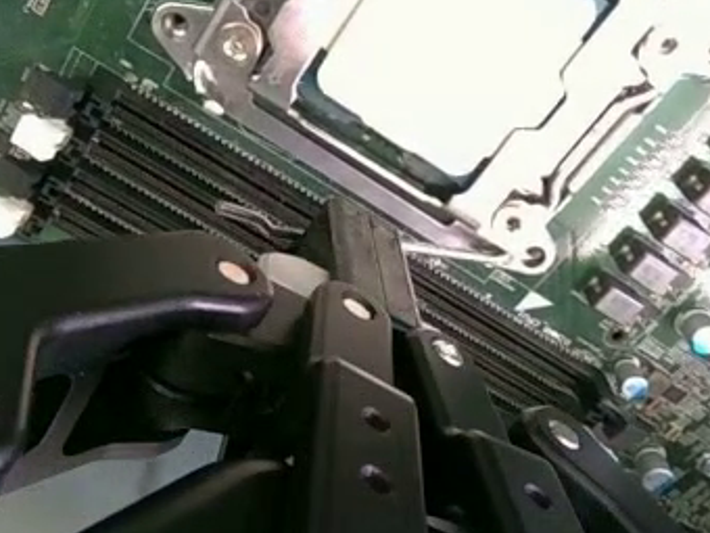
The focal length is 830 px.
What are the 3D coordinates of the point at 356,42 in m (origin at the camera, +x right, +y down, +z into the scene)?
(0.000, -0.043, 0.162)

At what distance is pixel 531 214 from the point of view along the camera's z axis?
18.3cm

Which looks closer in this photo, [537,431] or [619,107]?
[537,431]

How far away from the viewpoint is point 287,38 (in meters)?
0.16

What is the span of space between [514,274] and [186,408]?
0.357 ft

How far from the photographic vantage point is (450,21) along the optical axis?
0.16 metres

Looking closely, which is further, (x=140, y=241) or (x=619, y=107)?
(x=619, y=107)

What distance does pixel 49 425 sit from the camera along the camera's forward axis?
92 mm

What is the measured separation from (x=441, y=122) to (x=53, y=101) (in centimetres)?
7.6

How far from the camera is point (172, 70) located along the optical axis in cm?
17.1

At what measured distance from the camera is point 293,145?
178 mm

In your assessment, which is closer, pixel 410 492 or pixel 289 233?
pixel 410 492

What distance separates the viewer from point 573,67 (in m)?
0.17

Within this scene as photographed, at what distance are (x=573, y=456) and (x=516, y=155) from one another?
7.8cm

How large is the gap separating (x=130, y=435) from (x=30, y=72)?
0.323 ft

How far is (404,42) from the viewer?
6.37 inches

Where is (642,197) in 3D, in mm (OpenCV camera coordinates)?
(63, -15, 188)

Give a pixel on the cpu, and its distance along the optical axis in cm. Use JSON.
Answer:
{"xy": [458, 34], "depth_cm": 16.1}
